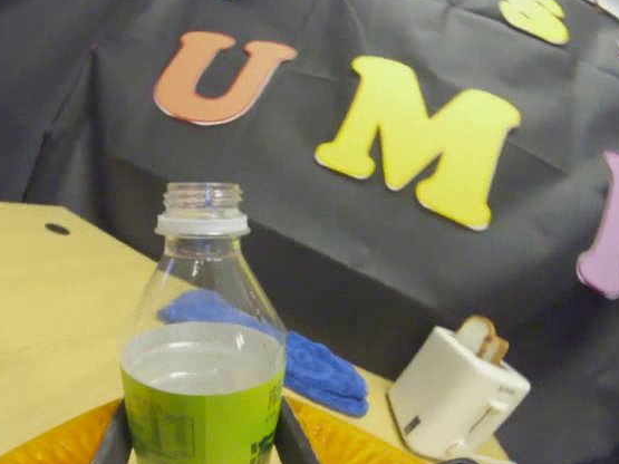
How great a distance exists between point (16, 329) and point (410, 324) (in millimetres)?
583

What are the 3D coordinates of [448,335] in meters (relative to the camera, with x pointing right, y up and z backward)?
(0.212, -0.156, -0.489)

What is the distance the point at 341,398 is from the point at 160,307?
15.84 inches

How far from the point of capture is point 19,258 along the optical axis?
0.408m

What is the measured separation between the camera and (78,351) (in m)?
0.278

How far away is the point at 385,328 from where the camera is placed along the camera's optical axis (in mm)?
622

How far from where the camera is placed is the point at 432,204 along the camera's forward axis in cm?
62.2

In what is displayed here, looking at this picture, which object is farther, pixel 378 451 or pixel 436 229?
pixel 436 229

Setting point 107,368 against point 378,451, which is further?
point 107,368

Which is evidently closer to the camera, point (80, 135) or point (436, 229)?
point (436, 229)

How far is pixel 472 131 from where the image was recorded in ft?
2.037

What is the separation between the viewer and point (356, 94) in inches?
27.69

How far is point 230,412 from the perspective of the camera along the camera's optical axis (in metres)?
0.094

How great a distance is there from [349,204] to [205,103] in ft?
1.386

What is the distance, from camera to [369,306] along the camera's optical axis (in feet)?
2.062

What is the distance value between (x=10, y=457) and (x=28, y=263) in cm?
47.2

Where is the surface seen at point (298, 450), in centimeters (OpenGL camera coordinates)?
(0.2, -7.5, -9.6)
